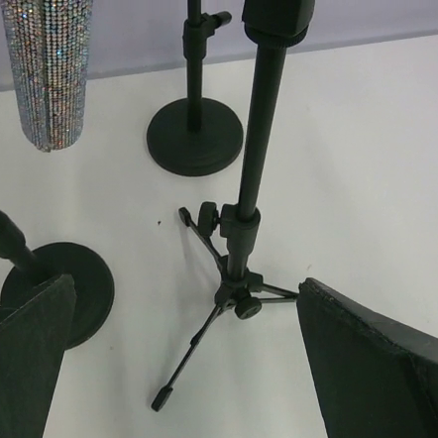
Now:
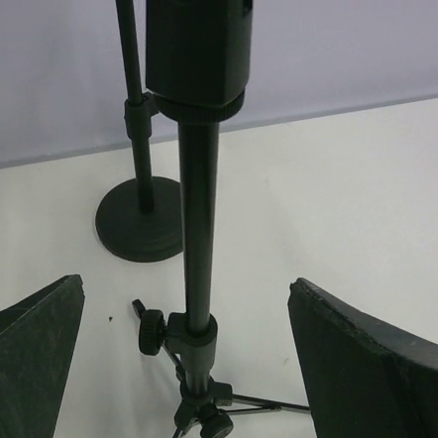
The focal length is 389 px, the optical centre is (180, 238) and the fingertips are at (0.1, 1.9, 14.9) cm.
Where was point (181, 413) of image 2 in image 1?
[220, 293]
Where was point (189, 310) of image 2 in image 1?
[241, 201]
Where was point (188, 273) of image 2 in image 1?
[246, 167]
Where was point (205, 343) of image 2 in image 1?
[250, 227]
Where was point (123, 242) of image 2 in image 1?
[170, 156]
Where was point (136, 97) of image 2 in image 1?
[195, 18]
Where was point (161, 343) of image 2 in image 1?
[215, 227]
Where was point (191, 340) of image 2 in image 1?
[240, 224]
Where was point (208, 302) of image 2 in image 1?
[256, 197]
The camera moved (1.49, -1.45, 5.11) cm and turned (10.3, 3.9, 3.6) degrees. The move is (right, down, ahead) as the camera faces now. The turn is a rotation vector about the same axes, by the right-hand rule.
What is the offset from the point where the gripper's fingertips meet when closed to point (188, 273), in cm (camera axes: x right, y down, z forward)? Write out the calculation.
Same point in image 1: (246, 167)
Lens distortion: small
Without the rotation = (246, 167) rotated by (-10.3, -3.9, -3.6) degrees = (216, 235)
Parallax in y = 235 - 273 = -38 px
Pixels from centre = 235 - 238 = -3 px
Depth = (focal length * move down - pixels from centre * move ahead) / parallax = (389 * (-1.45) - (-3) * 5.11) / (-38) = (-564.05 - (-15.33)) / (-38) = -548.72 / (-38) = 14.4 cm
Right of the camera = (x - centre x) * depth / focal length = (188 - 180) * 14.4 / 389 = 0.3 cm
Down from the camera = (y - centre y) * depth / focal length = (273 - 238) * 14.4 / 389 = 1.3 cm
From the fingertips = (right, down, depth) - fingertips = (0.3, 1.3, 14.4) - (0.1, 1.9, 14.9) = (0.2, -0.6, -0.5) cm
Between the fingers? yes
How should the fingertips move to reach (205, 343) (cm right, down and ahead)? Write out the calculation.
Same point in image 1: (250, 227)
Lens distortion: small
Without the rotation = (250, 227) rotated by (-10.3, -3.9, -3.6) degrees = (225, 294)
Parallax in y = 294 - 343 = -49 px
Pixels from centre = 294 - 238 = 56 px
Depth = (focal length * move down - pixels from centre * move ahead) / parallax = (389 * (-1.45) - 56 * 5.11) / (-49) = (-564.05 - 286.16) / (-49) = -850.21 / (-49) = 17.4 cm
Right of the camera = (x - centre x) * depth / focal length = (205 - 180) * 17.4 / 389 = 1.1 cm
Down from the camera = (y - centre y) * depth / focal length = (343 - 238) * 17.4 / 389 = 4.7 cm
From the fingertips = (right, down, depth) - fingertips = (1.1, 4.7, 17.4) - (0.1, 1.9, 14.9) = (1.0, 2.8, 2.5) cm
Between the fingers? no
